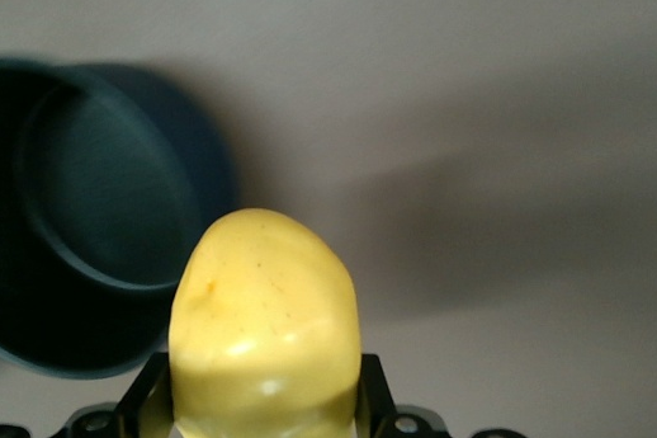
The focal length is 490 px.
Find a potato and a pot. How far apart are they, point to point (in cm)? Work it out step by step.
Potato: at (264, 338), depth ≈ 13.0 cm
Pot: at (42, 224), depth ≈ 34.4 cm
Difference across the image ≈ 17.3 cm
Depth difference = 34.4 - 13.0 = 21.4 cm
Total distance = sqrt(difference across the image^2 + depth difference^2) = sqrt(17.3^2 + 21.4^2) = 27.5 cm
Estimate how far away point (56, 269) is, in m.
0.345
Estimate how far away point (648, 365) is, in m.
0.287
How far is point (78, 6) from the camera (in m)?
0.296
